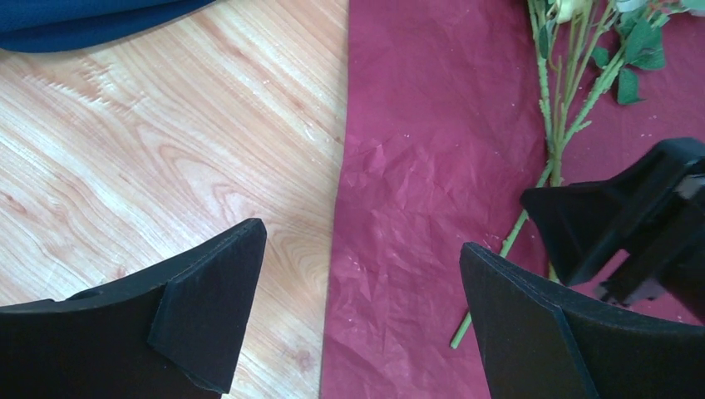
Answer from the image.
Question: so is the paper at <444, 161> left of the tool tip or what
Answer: no

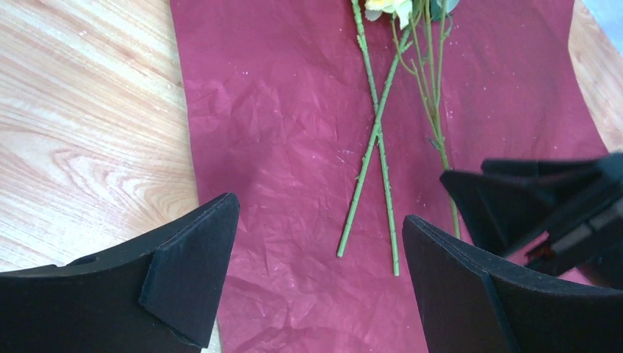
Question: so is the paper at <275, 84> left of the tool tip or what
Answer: yes

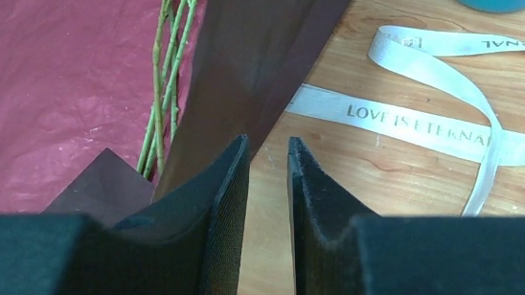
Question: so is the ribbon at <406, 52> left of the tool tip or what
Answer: no

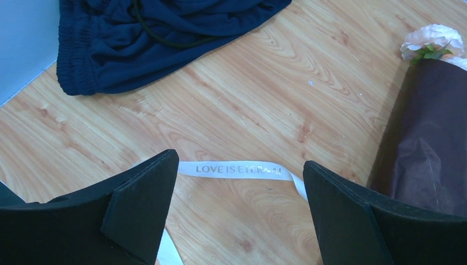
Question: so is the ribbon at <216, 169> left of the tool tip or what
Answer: yes

